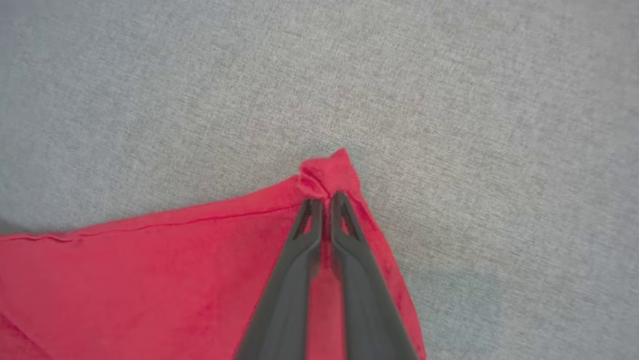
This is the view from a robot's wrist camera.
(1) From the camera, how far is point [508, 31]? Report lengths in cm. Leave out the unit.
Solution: 14.8
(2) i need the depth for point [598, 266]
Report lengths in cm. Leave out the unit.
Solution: 14.2
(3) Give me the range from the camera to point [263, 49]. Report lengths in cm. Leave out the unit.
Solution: 15.4
